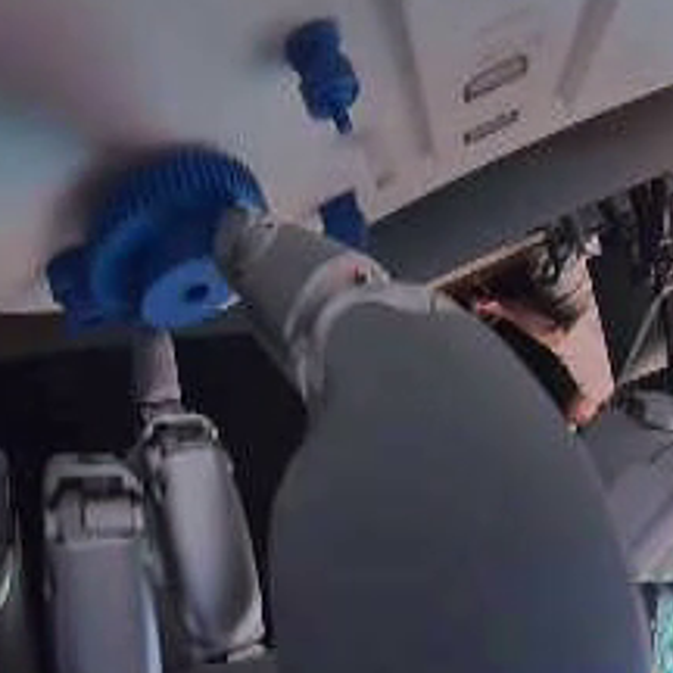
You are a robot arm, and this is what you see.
dist the gear at column 166, row 238 to the surface at column 135, row 4	68 mm
the gear at column 166, row 238 depth	125 mm
depth of the small blue peg at column 322, row 70	94 mm
